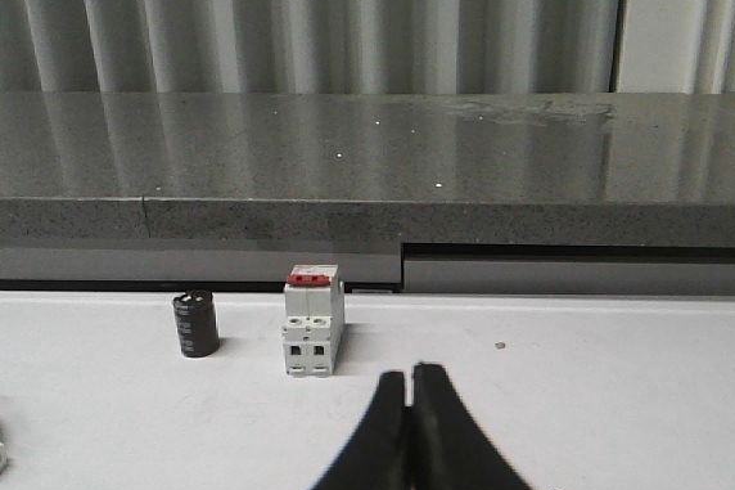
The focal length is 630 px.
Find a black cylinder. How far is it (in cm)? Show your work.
Location: (195, 317)
Edge pixels: (191, 291), (201, 357)
Size in pixels = sqrt((201 - 191)^2 + (357 - 291)^2) = 67 px
Physical size ≈ 5.2 cm
Distance from the camera = focal length * physical size / size in pixels = 630 * 5.2 / 67 = 48.9 cm
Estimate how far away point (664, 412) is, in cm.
43.6
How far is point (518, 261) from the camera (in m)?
0.589
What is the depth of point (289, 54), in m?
1.081
